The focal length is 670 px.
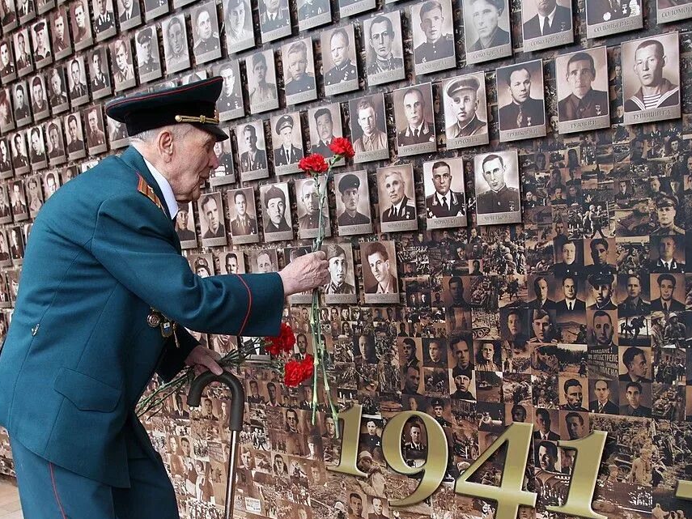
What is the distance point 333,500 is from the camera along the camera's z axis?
2747 millimetres

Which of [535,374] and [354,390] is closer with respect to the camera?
[535,374]

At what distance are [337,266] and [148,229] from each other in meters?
0.95

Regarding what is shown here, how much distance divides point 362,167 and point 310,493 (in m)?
1.40

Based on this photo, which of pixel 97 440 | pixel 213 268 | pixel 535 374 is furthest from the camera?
pixel 213 268

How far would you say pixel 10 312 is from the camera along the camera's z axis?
14.3ft

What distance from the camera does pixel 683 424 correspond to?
184cm

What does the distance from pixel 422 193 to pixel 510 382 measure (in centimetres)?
69

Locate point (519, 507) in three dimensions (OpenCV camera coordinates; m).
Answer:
(0.56, 0.80, 2.16)

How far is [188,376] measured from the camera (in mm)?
2280

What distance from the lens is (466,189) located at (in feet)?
7.10

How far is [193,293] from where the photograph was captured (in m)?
1.74

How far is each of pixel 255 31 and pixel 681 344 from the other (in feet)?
6.35

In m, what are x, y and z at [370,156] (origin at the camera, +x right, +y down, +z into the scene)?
(0.09, -0.37, 2.39)

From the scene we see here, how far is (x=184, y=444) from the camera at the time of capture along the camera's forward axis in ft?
11.3

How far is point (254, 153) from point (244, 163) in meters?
0.08

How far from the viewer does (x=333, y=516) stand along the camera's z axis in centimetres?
275

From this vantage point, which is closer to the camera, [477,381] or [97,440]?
[97,440]

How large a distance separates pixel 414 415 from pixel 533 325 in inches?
23.4

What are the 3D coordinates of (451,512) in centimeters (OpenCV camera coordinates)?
(37, 88, 233)

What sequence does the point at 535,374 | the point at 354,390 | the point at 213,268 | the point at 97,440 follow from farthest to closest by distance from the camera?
the point at 213,268 > the point at 354,390 > the point at 535,374 > the point at 97,440

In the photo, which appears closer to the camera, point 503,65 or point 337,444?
point 503,65

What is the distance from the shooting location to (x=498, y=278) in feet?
6.99
